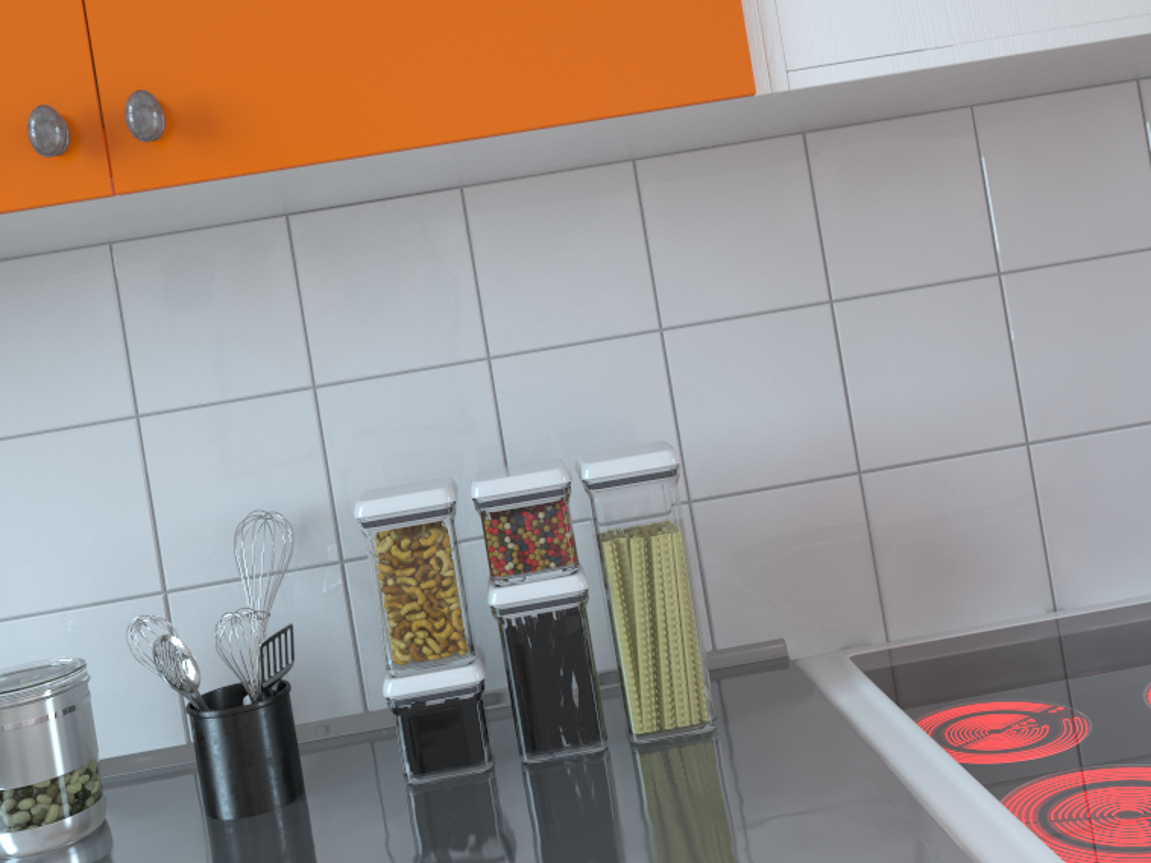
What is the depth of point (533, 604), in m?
1.215
